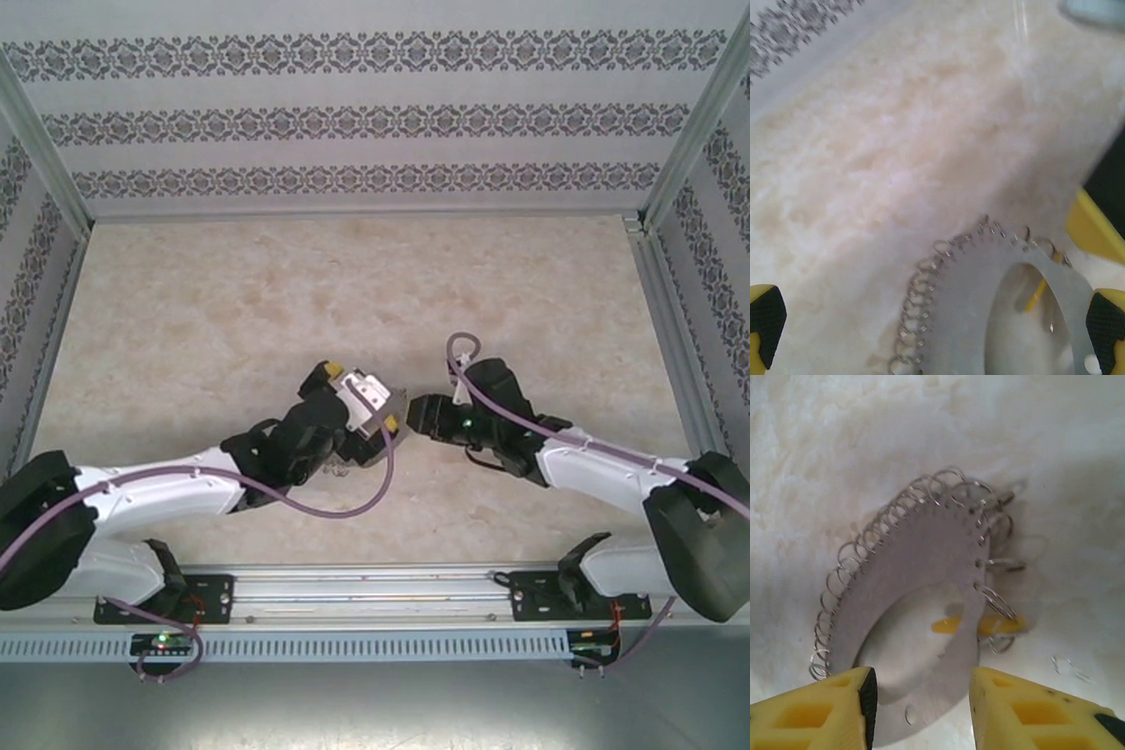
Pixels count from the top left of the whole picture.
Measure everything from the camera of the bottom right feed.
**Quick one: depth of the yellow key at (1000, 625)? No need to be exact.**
6 in

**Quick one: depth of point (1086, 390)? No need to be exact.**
6 in

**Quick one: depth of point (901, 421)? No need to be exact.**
9 in

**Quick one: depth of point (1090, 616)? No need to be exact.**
5 in

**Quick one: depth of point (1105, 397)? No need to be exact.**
5 in

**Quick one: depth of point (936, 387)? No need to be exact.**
8 in

